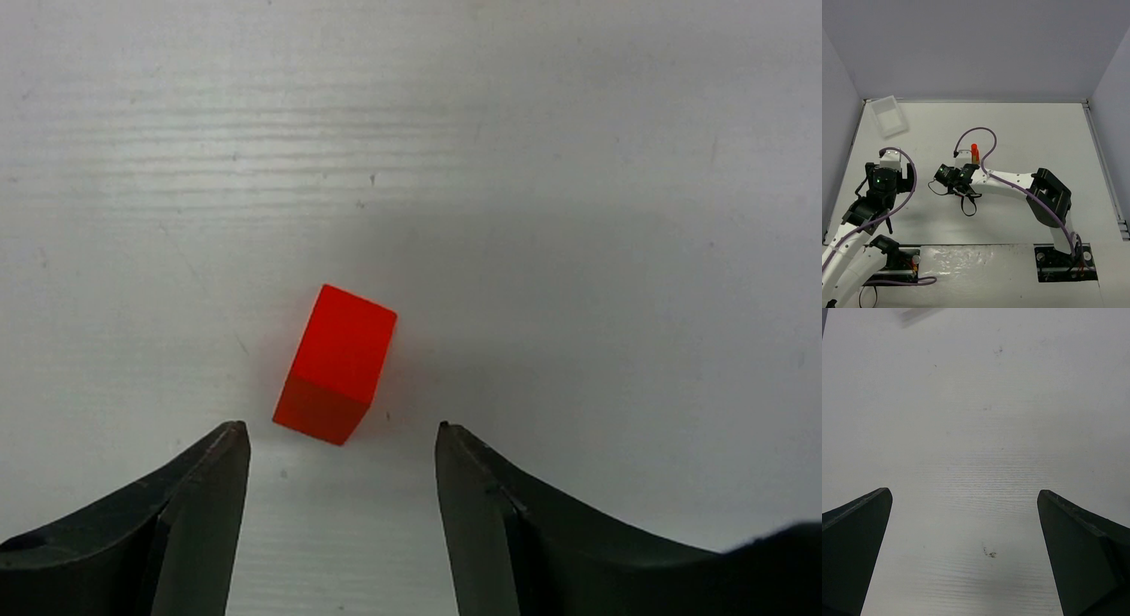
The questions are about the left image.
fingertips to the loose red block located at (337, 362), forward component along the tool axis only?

26 millimetres

